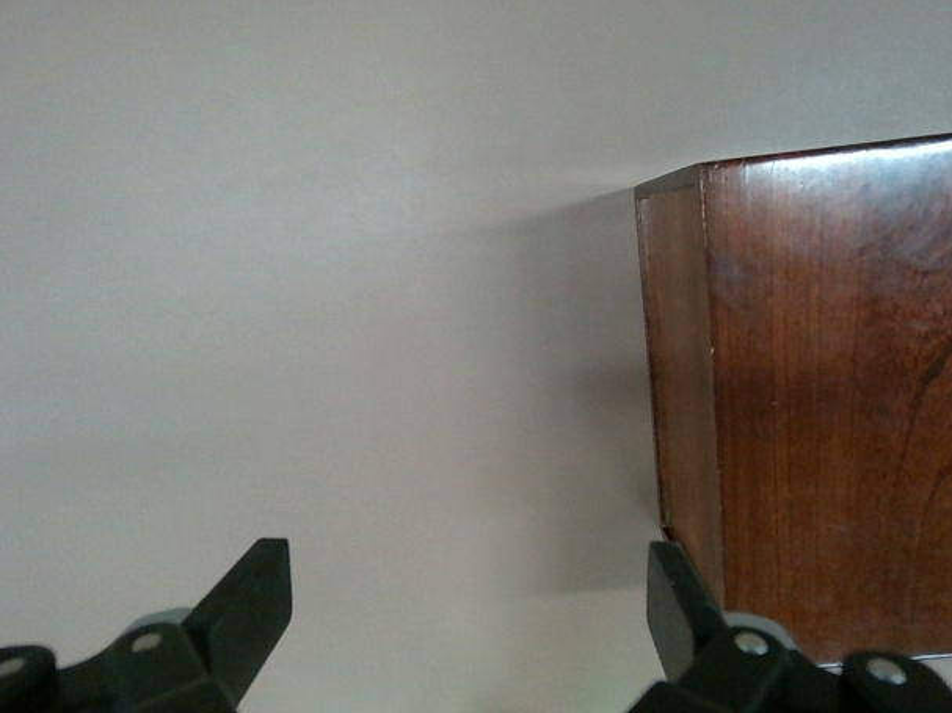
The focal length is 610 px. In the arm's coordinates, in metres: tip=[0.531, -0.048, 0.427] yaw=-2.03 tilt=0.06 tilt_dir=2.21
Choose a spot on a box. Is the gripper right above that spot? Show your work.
Box: pixel (847, 400)
Going straight down, the gripper lands at: (509, 343)
Error right in the picture ≈ 0.217 m
Error up in the picture ≈ -0.008 m
Picture right, in the arm's axes = (cos(yaw), sin(yaw)) = (cos(-2.03), sin(-2.03)) = (-0.443, -0.896)
Picture up, in the arm's axes = (-sin(yaw), cos(yaw)) = (0.896, -0.443)
Move = error right × picture right + error up × picture up = 0.217 × (-0.443, -0.896) + (-0.008) × (0.896, -0.443) = (-0.103, -0.191) m
New position = tip + move = (0.531, -0.048) + (-0.103, -0.191) = (0.428, -0.239) m
Length of the move = √((-0.103)² + (-0.191)²) = 0.217 m
Lined up (within 0.02 m)? 0.217 ≥ 0.02, so no
